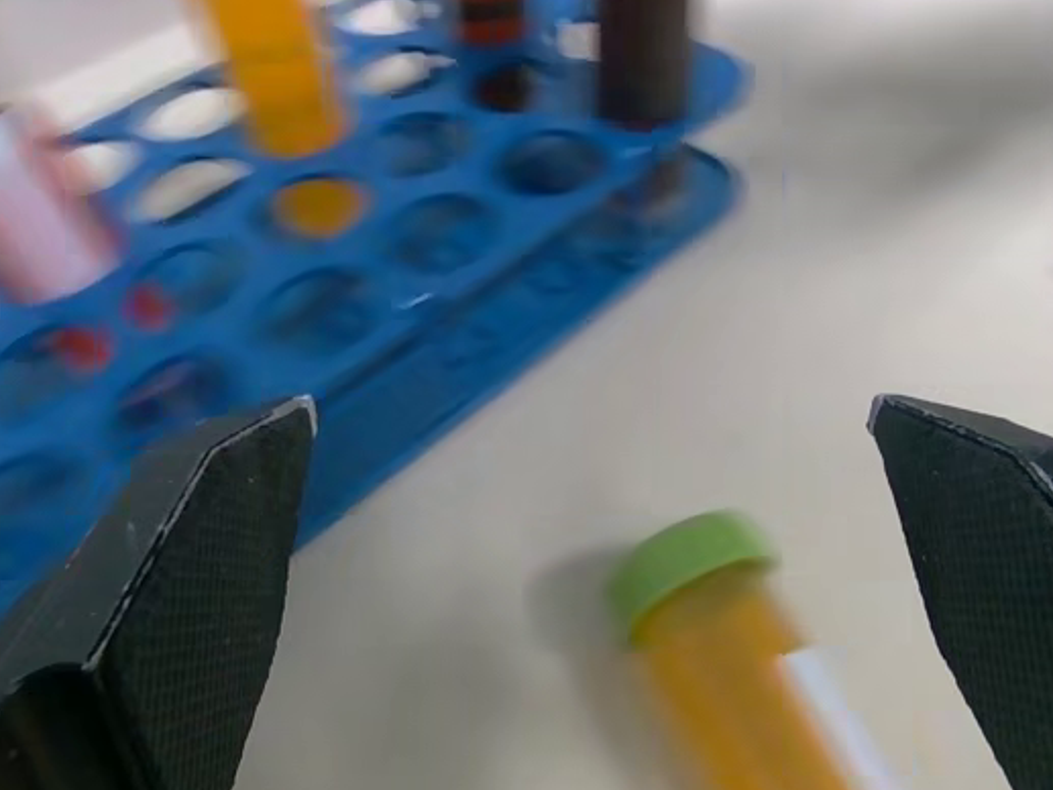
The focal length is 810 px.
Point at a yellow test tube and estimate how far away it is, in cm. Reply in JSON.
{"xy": [787, 760], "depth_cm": 12.9}
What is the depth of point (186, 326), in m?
0.18
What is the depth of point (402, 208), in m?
0.20
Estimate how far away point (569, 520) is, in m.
0.19
